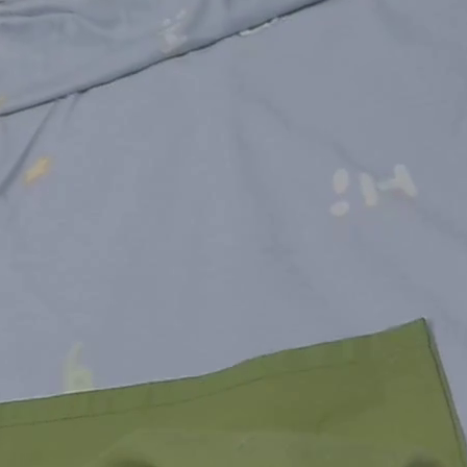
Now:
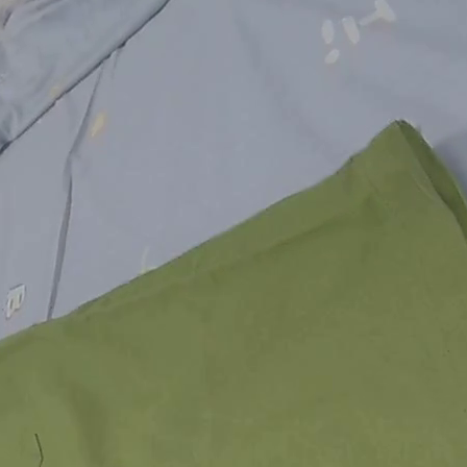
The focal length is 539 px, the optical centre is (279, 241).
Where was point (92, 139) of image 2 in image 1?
[27, 183]
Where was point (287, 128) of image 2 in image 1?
[277, 268]
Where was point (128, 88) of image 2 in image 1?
[84, 143]
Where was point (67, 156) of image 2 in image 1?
out of view
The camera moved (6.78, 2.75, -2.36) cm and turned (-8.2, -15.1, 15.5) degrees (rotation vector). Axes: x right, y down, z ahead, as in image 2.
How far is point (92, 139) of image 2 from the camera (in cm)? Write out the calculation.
Match in image 1: (27, 183)
Lens distortion: too large to triangulate
Depth ≈ 50.1 cm
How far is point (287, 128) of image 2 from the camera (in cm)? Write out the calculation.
Match in image 1: (277, 268)
Lens distortion: small
Corrected for the turn = (277, 268) rotated by (8.2, 15.1, -15.5) degrees = (418, 171)
Disparity in x = 418 − 287 = 131 px
Pixels from centre = 418 − 279 = 139 px
Depth = (focal length × move right − pixels from centre × move ahead) / disparity = (539 × 6.78 − 139 × (-2.36)) / 131 = (3654.42 − (-328.04)) / 131 = 3982.46 / 131 = 30.4 cm
